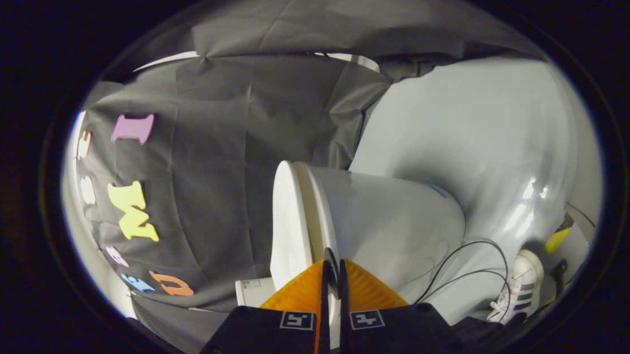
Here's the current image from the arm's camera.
**Next: the black cloth wall seen at (x=223, y=171) or the pale glossy floor seen at (x=477, y=142), which is closer to the camera?
(A) the black cloth wall
(B) the pale glossy floor**
B

**Find the distance between the spot at (x=360, y=156) and the camera.
(A) 492 millimetres
(B) 264 millimetres
(C) 914 millimetres
(D) 142 millimetres**
C

**How far does the spot at (x=248, y=294) lie from the point of view of this shot?
(A) 671 millimetres
(B) 457 millimetres
(C) 212 millimetres
(D) 312 millimetres**
B

**the depth at the spot at (x=373, y=113)?
(A) 2559 millimetres
(B) 813 millimetres
(C) 458 millimetres
(D) 1442 millimetres**
B

**Given the spot at (x=190, y=168) and the spot at (x=485, y=184), return the one farther from the camera.
(A) the spot at (x=190, y=168)
(B) the spot at (x=485, y=184)**
A

**depth from camera for the spot at (x=283, y=95)
(A) 825 millimetres
(B) 3611 millimetres
(C) 1350 millimetres
(D) 2208 millimetres**
A

**Say the depth of the spot at (x=232, y=301).
(A) 733 millimetres
(B) 518 millimetres
(C) 1038 millimetres
(D) 1470 millimetres**
C

